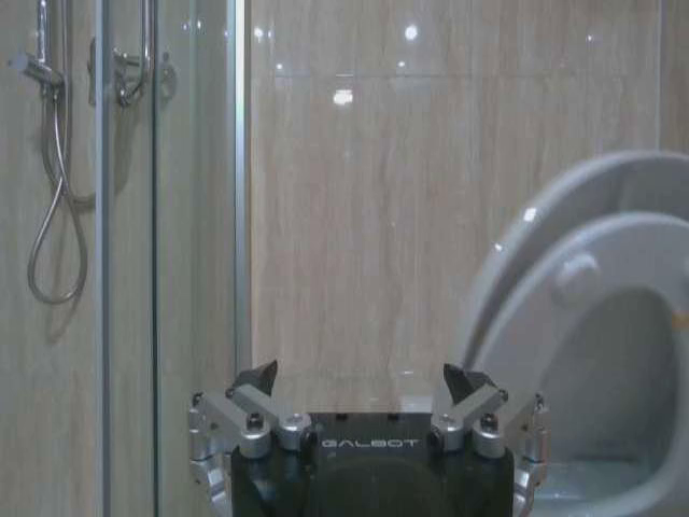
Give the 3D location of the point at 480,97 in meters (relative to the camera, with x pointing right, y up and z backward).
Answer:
(0.358, 0.324, -0.900)

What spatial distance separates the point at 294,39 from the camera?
918mm

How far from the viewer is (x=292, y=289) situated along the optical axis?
0.899m

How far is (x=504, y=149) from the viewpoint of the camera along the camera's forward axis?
2.926 feet

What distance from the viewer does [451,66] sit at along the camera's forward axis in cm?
90.4

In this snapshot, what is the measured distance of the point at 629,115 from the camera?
2.881ft

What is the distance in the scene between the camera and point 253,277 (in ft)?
2.983

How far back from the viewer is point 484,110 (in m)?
0.898

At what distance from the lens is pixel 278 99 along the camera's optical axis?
0.918 metres

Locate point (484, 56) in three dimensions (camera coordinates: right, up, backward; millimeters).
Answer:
(371, 406, -903)

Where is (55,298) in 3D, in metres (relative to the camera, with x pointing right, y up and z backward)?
(-0.724, -0.068, -0.873)

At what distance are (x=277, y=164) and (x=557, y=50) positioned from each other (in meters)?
0.771

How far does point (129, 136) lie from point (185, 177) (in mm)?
136

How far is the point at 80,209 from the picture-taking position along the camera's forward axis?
0.884m

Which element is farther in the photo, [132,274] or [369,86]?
[369,86]

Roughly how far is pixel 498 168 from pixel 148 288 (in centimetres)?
81.5

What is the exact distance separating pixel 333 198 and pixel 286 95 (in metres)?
0.240

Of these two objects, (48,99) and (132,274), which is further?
(48,99)

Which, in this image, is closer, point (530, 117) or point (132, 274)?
point (132, 274)

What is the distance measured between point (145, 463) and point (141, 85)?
1.345 ft

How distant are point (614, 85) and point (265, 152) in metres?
0.920
